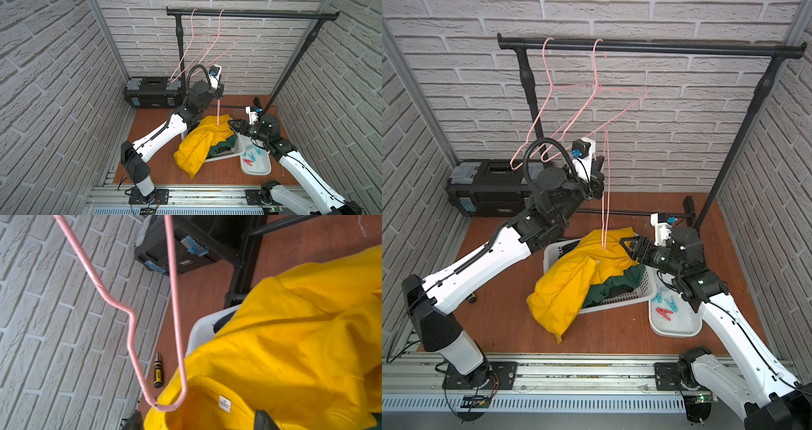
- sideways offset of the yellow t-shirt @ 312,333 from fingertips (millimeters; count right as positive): 106
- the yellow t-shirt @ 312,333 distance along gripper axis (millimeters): 101
